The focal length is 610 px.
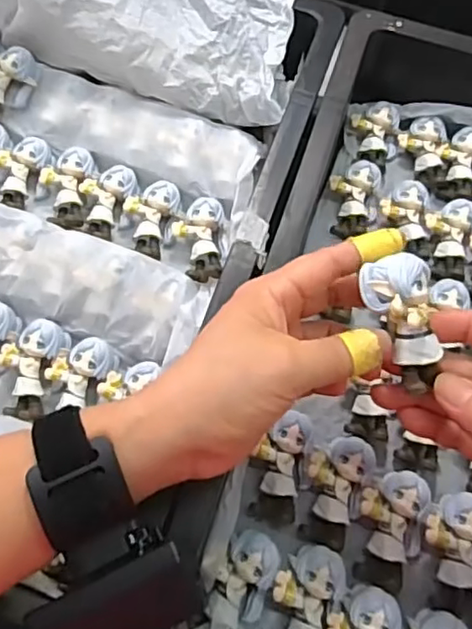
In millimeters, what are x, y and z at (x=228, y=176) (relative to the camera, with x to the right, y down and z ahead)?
(-6, -105, 447)

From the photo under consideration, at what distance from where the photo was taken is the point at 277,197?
37.5 centimetres

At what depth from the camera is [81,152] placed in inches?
17.37

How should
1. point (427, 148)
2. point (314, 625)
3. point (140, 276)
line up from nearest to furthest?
1. point (314, 625)
2. point (140, 276)
3. point (427, 148)

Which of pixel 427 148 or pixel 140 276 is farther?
pixel 427 148

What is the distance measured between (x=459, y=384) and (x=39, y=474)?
0.185 meters

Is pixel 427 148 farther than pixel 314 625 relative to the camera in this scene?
Yes

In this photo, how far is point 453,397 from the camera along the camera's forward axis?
0.938 feet

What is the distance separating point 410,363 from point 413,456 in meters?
0.135

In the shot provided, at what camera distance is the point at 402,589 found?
383mm

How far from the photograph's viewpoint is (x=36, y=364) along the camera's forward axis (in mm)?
392

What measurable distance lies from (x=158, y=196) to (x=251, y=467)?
195mm

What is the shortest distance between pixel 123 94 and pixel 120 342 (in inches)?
7.83

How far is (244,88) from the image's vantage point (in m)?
0.440

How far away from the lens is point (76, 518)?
0.249 meters

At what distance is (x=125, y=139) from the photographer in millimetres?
449

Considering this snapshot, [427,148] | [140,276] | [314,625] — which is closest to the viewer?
[314,625]

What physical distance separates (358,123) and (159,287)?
0.702 ft

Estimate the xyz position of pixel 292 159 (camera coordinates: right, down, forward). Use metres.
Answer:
(0.036, -0.102, 0.388)

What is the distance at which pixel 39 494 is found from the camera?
0.241 m

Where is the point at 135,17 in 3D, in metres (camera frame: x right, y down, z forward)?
(-0.074, -0.218, 0.418)

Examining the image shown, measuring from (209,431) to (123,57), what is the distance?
11.80 inches
